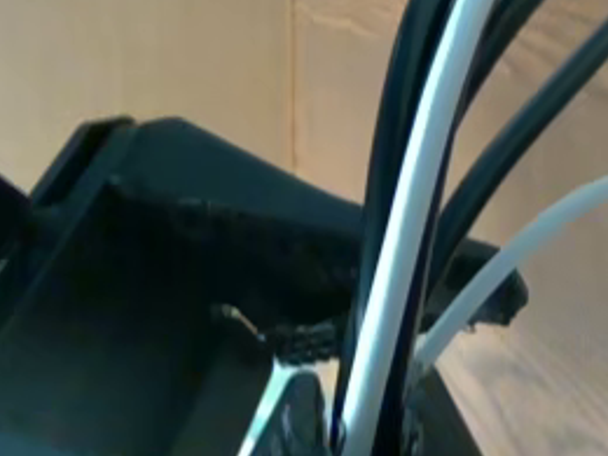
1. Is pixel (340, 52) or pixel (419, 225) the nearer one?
Pixel (419, 225)
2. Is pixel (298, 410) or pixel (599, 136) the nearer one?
Pixel (298, 410)
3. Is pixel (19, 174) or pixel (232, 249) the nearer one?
Pixel (232, 249)
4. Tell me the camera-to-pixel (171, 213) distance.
14.8cm
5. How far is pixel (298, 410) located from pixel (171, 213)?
7.6cm
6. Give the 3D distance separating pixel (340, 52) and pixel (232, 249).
64.8cm
